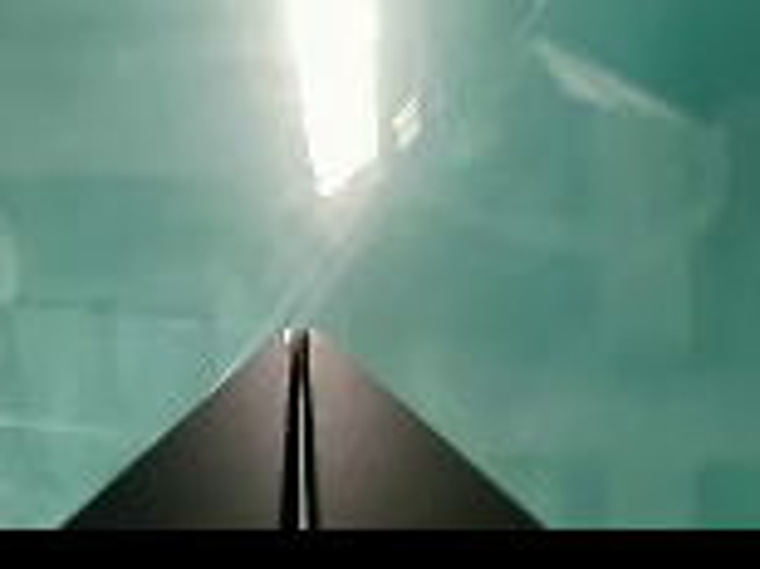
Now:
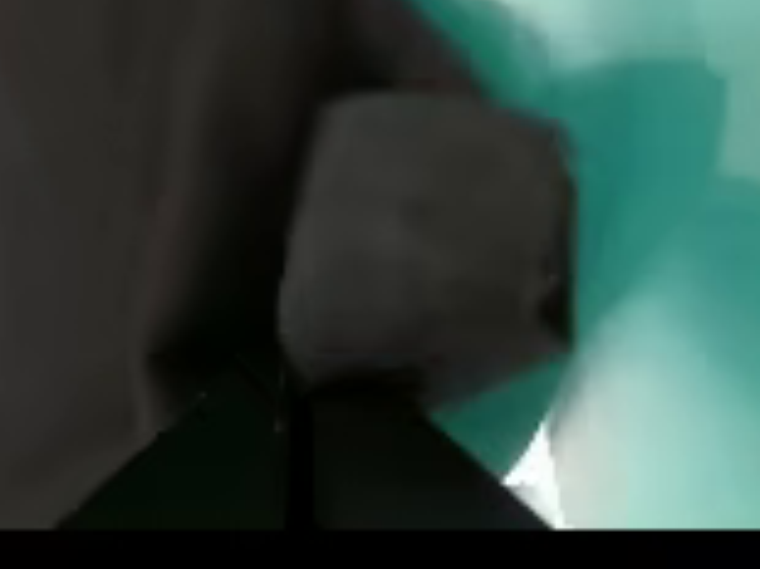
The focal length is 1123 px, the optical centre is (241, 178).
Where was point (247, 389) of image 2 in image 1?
on the gripper
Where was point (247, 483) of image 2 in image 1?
on the gripper
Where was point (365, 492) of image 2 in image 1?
on the gripper
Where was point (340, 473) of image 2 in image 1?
on the gripper
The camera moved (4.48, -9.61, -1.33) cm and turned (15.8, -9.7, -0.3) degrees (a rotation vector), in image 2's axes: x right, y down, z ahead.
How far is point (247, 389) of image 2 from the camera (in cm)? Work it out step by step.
Same point in image 1: it moves with the camera, so can't triangulate
Depth by eye: about 14.1 cm
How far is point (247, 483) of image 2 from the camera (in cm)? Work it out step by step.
Same point in image 1: it moves with the camera, so can't triangulate
Depth by eye: about 11.8 cm
